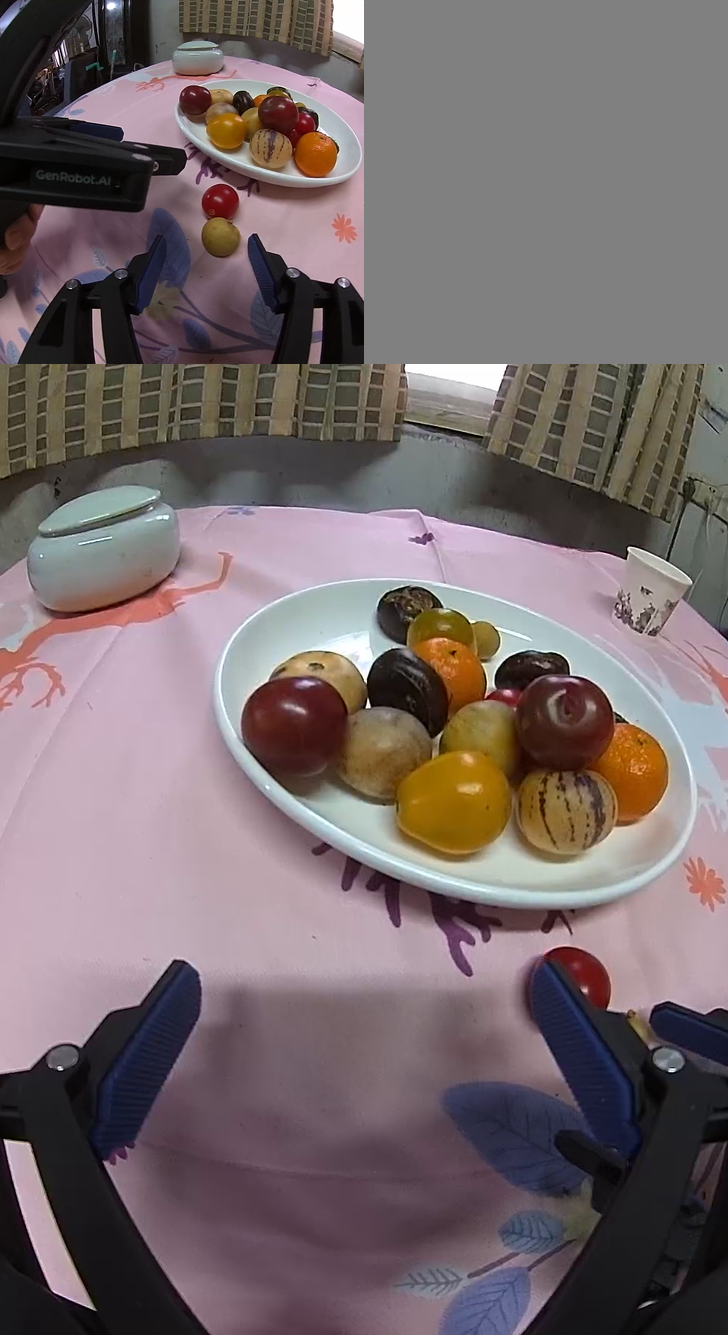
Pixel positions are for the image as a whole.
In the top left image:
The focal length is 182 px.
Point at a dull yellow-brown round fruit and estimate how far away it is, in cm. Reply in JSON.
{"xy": [221, 236], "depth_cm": 11.8}
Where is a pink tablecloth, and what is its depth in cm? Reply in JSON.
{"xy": [313, 224], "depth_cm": 14.5}
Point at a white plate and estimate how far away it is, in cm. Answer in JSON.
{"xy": [349, 138], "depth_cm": 19.4}
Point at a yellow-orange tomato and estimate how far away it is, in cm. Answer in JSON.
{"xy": [226, 130], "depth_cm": 16.9}
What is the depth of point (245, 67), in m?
0.429
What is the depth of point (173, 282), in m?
0.119
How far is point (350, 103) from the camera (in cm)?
32.9
